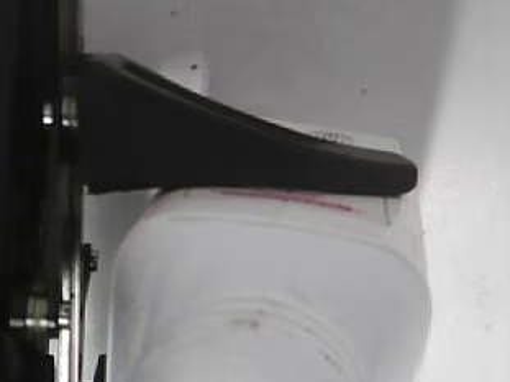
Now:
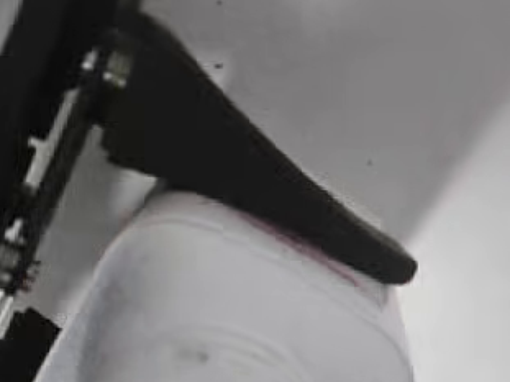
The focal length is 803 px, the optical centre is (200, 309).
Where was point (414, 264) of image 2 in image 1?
[414, 169]
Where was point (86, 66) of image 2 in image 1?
[46, 121]
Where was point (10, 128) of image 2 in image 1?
[2, 198]
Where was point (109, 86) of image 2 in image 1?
[68, 130]
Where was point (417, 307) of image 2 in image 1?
[471, 208]
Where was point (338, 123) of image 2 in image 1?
[322, 70]
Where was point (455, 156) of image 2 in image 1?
[443, 52]
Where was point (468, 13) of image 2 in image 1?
out of view
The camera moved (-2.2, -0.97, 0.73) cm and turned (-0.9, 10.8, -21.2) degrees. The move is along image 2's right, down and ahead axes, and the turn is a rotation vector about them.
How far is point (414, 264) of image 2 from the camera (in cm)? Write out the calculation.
In image 1: (414, 169)
Lens distortion: small
With the camera's turn undone = (414, 169) rotated by (0.9, -10.8, 21.2) degrees = (298, 218)
Disparity in x = 298 − 414 = -116 px
Pixels from centre = 298 − 200 = 98 px
Depth = (focal length × move right − pixels from centre × move ahead) ÷ disparity = (803 × (-2.2) − 98 × 0.73) ÷ (-116) = (-1766.6 − 71.54) ÷ (-116) = -1838.14 ÷ (-116) = 15.8 cm
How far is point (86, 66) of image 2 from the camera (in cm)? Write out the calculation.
In image 1: (46, 121)
Lens distortion: small
With the camera's turn undone = (46, 121) rotated by (0.9, -10.8, 21.2) degrees = (-29, 25)
Disparity in x = -29 − 86 = -115 px
Pixels from centre = -29 − 200 = -229 px
Depth = (focal length × move right − pixels from centre × move ahead) ÷ disparity = (803 × (-2.2) − (-229) × 0.73) ÷ (-115) = (-1766.6 − (-167.17)) ÷ (-115) = -1599.43 ÷ (-115) = 13.9 cm
